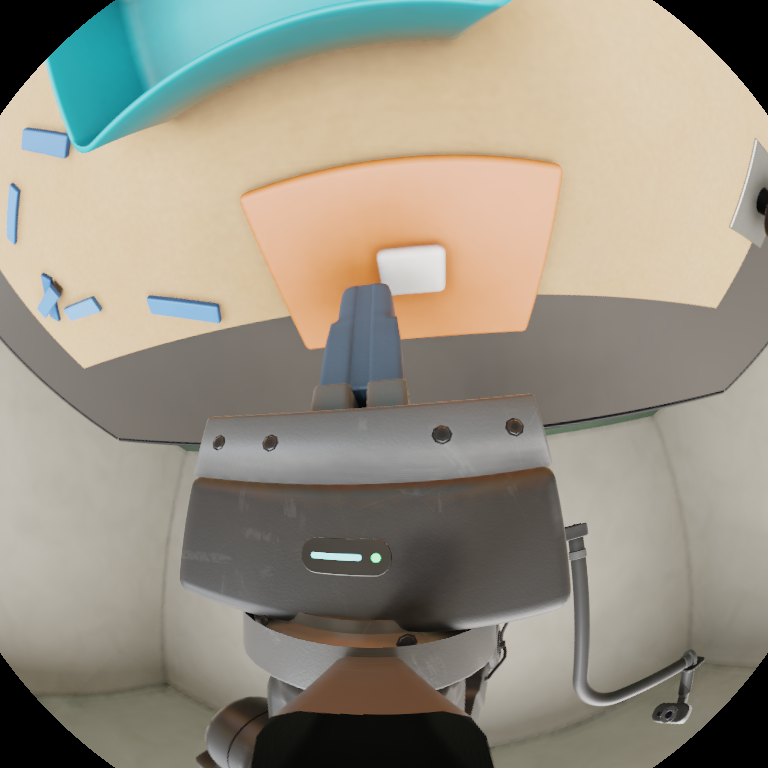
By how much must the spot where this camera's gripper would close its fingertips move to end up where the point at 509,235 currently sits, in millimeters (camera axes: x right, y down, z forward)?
(68, -44, -9)

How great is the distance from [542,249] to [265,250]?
146 mm

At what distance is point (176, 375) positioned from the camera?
0.243 metres

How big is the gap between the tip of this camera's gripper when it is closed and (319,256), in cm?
4.4

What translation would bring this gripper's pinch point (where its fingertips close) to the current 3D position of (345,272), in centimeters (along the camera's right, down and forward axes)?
(-1.5, -2.8, 1.3)

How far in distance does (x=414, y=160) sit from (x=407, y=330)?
10.4 centimetres

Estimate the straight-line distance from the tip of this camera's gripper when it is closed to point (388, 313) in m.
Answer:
0.029

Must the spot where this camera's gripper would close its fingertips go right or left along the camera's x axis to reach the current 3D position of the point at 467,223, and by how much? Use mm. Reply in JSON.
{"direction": "right", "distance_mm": 45}

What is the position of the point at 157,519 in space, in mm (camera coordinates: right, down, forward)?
(-2275, 1361, 1961)

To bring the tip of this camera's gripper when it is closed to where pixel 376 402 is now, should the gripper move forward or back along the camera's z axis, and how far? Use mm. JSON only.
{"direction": "back", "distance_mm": 51}

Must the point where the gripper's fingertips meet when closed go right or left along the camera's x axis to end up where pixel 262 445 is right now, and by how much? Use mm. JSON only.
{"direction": "left", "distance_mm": 27}

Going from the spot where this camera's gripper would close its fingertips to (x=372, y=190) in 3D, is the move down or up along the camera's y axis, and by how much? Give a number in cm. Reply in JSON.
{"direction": "up", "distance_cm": 5.4}

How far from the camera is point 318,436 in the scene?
68 millimetres

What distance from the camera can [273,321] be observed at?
0.628ft

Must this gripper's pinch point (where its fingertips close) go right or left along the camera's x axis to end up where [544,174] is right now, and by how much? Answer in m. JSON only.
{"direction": "right", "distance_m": 0.078}

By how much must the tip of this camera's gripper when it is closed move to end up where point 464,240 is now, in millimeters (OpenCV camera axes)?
(45, -40, -4)

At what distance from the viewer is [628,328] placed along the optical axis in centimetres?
18.7

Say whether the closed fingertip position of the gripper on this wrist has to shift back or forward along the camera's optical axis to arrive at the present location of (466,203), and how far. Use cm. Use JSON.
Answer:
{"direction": "back", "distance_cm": 2.0}

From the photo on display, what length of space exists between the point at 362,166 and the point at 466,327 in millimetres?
115

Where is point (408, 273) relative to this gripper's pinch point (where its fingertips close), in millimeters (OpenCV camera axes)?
(17, -24, 5)
